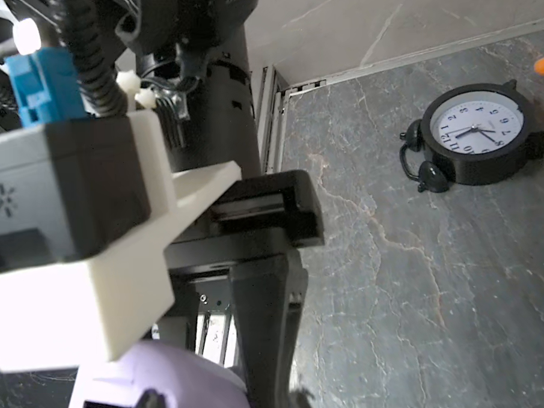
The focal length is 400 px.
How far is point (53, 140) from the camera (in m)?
0.076
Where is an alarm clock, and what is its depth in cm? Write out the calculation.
Location: (479, 135)
Opposite edges: (445, 92), (491, 183)
Size in pixels = sqrt((491 - 445)**2 + (183 - 92)**2) = 102 px
Real size ~ 10.8 cm
Distance from the camera = focal length * real size / size in pixels = 400 * 10.8 / 102 = 42.4 cm
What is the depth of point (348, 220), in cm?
48.1
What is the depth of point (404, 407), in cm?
35.4
